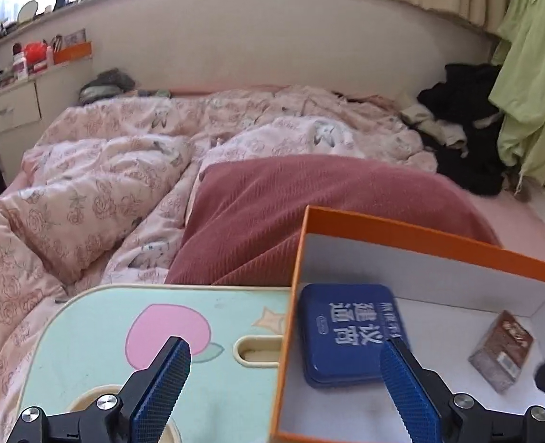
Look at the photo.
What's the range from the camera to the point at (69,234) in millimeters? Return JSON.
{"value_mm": 353}

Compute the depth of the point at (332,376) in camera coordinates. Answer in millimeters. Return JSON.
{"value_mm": 135}

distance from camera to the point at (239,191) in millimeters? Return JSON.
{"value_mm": 301}

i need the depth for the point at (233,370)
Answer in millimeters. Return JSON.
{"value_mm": 156}

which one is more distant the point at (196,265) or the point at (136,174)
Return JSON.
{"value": "point at (136,174)"}

